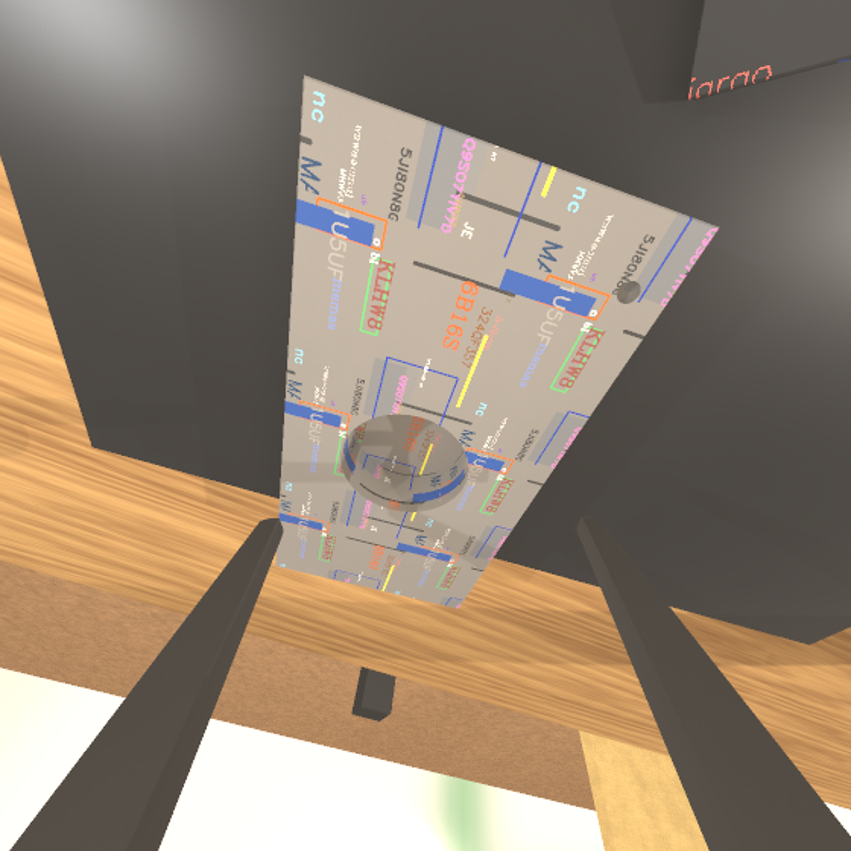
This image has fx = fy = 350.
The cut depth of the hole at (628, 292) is 4 millimeters.
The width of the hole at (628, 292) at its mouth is 6 millimeters.
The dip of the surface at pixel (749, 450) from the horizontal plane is 0°.
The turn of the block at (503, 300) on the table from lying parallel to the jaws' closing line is 73°.
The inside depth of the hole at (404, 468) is 24 millimeters.
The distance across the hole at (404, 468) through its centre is 53 millimeters.
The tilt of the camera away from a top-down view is 35°.
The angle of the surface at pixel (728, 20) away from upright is 49°.
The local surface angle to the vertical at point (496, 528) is 90°.
